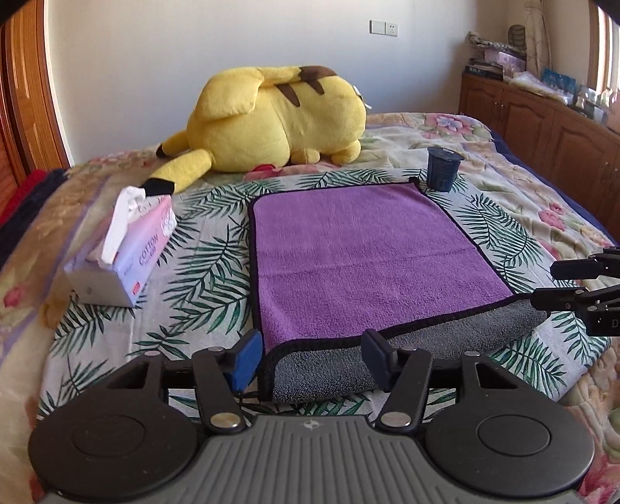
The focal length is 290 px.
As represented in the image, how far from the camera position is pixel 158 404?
61mm

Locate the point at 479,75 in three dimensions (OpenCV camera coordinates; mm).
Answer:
(1016, -1185, 1246)

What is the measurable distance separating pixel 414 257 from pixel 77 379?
38.5 centimetres

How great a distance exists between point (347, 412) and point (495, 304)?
188 mm

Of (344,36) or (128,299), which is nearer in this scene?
(128,299)

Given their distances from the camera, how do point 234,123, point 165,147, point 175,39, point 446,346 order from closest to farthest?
point 446,346
point 234,123
point 165,147
point 175,39

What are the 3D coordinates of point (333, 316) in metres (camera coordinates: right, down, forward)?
(0.018, 0.043, 0.257)

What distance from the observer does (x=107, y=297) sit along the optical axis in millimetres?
254

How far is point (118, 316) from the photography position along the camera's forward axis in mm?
256

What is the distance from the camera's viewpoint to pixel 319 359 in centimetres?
21.4

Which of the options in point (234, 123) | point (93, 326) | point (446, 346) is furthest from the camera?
point (234, 123)

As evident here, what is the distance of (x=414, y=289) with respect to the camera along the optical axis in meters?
0.28

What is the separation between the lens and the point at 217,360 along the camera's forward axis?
9.2 cm

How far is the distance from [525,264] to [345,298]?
26.6 cm

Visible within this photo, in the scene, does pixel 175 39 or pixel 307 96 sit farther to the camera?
pixel 175 39

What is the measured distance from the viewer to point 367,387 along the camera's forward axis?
0.654ft

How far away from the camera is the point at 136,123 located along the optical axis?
1233mm

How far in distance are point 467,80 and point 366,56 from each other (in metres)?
0.69

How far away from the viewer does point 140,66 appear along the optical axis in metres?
1.03

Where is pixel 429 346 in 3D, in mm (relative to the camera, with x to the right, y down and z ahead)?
(97, 65, 221)

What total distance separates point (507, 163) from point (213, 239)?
0.82 m

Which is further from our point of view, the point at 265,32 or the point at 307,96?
the point at 265,32

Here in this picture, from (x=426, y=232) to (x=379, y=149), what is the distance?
0.38 m
